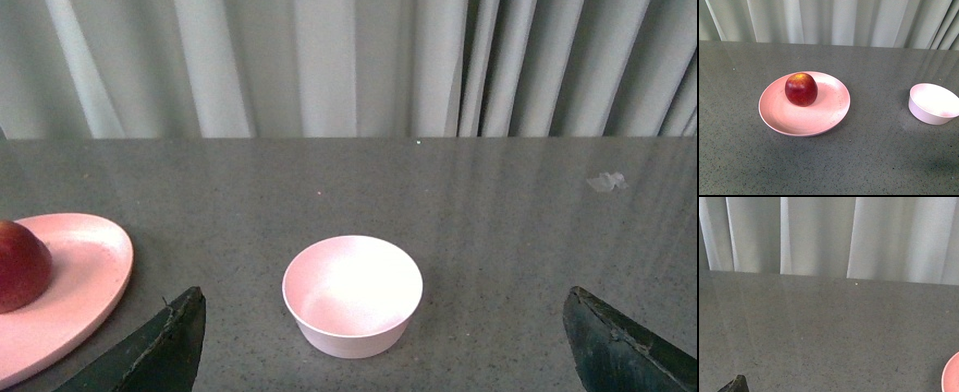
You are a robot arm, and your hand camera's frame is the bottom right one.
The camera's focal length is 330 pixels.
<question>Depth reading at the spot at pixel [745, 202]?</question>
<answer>698 mm or so.</answer>
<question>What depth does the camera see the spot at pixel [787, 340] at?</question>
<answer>Around 537 mm.</answer>
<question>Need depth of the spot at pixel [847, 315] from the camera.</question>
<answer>Maybe 604 mm.</answer>
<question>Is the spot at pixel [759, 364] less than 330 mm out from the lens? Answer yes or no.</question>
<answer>No.</answer>
